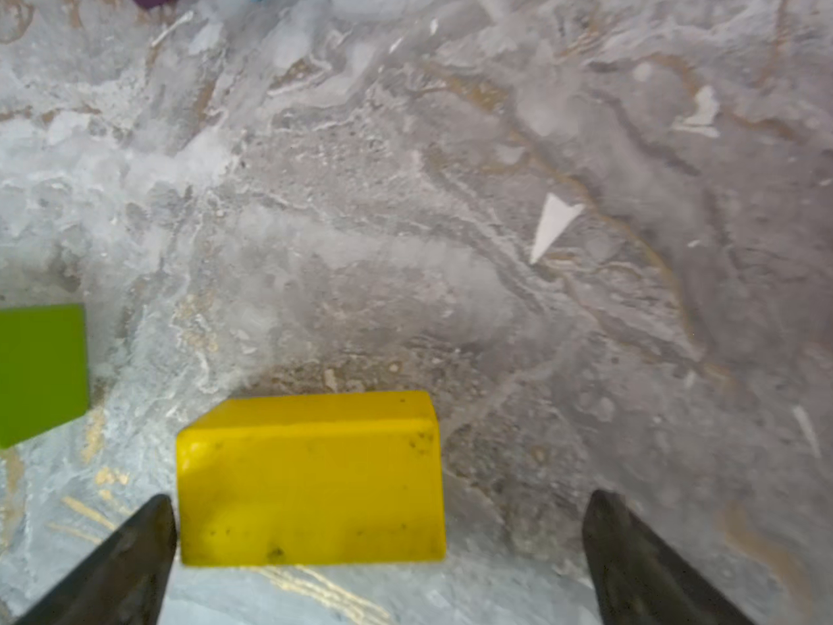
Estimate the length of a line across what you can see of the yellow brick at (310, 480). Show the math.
Physical size ≈ 5.5 cm
Edge pixels: (177, 485), (442, 476)
Size in pixels = sqrt((442 - 177)^2 + (485 - 476)^2) = 265 px
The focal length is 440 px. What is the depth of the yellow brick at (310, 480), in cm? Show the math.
Depth = focal length * physical size / size in pixels = 440 * 5.5 / 265 = 9.1 cm
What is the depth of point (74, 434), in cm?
12.6
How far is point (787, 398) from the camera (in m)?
0.118
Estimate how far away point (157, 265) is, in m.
0.127
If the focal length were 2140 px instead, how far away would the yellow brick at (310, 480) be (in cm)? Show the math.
Depth = focal length * physical size / size in pixels = 2140 * 5.5 / 265 = 44.4 cm
